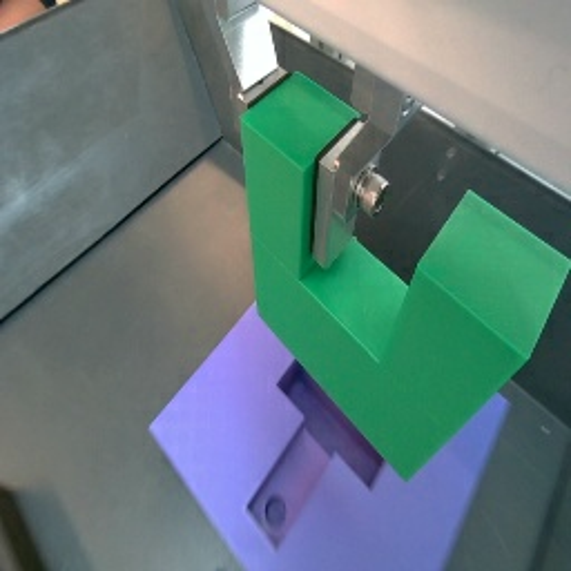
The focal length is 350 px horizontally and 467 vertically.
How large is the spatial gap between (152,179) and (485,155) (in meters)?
0.415

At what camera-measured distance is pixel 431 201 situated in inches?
14.79

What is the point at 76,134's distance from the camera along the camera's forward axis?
0.451 m

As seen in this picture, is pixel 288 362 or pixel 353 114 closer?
pixel 353 114

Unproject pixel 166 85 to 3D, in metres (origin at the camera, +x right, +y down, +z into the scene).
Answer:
(-0.167, -0.221, 0.512)

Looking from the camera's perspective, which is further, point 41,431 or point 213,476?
point 41,431

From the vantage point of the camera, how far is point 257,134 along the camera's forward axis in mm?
119

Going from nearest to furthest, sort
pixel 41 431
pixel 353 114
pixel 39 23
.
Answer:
pixel 353 114 → pixel 41 431 → pixel 39 23

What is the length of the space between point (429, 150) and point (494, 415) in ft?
0.654

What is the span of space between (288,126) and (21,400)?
1.305 feet

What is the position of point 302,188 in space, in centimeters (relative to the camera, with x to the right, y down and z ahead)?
(0.8, -2.4, 11.6)

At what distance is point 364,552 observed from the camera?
0.860 feet

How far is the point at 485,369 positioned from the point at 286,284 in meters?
0.085

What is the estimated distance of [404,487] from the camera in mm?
281

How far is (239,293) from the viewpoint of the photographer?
430 mm

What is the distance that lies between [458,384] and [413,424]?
36 millimetres

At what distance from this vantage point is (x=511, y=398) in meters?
0.371

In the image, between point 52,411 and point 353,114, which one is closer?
point 353,114

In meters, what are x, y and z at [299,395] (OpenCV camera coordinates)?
(0.021, 0.084, 0.352)

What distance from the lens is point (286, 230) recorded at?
0.449 ft

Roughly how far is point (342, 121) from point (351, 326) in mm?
59

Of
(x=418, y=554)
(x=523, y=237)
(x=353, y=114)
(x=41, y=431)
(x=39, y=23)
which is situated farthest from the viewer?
(x=39, y=23)

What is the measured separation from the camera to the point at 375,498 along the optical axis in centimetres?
27.8
